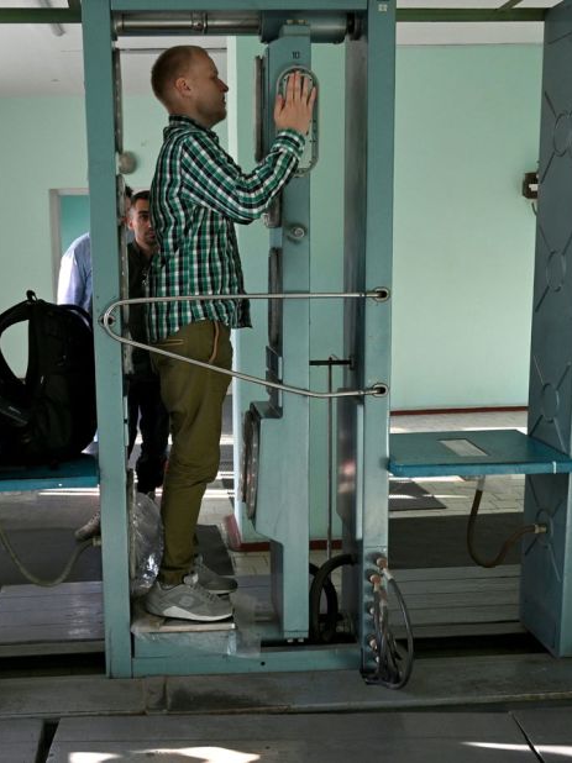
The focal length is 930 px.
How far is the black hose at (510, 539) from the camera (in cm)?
342.8
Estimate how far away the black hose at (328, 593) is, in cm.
327.3
